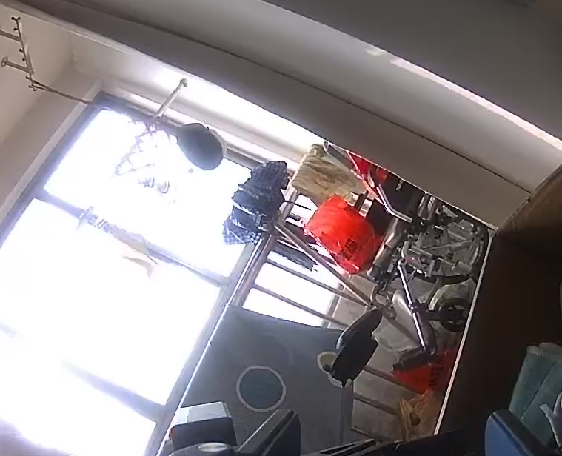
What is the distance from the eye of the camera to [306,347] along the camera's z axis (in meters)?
2.67

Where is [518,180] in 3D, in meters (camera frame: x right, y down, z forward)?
(0.816, -0.178, 1.815)

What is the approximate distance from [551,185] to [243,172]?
2.77m

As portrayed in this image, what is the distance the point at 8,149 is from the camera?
302.4cm

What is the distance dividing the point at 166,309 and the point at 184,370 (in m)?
0.33

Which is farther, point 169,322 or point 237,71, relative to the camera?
point 169,322

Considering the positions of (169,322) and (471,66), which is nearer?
(471,66)

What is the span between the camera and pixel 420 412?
228.8 centimetres

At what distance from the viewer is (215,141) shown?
264.0 centimetres

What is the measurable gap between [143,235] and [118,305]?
0.40 metres

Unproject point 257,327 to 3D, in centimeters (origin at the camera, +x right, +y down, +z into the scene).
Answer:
(-12.1, 48.1, 271.0)

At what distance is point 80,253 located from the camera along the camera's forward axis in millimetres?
2919

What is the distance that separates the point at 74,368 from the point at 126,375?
11.32 inches

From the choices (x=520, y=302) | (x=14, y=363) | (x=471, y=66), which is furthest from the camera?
(x=14, y=363)

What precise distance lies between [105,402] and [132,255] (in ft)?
2.55

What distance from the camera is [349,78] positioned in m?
1.81

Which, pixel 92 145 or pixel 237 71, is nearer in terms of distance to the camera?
pixel 237 71

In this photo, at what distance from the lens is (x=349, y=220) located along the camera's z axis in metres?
2.44

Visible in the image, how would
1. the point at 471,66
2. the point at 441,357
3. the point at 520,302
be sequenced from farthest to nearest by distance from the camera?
the point at 441,357 > the point at 471,66 > the point at 520,302

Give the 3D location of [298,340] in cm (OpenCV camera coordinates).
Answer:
(7.8, 54.2, 268.5)

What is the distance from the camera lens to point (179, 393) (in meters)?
2.66

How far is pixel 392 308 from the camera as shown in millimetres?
2305

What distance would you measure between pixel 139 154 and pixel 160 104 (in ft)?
1.01
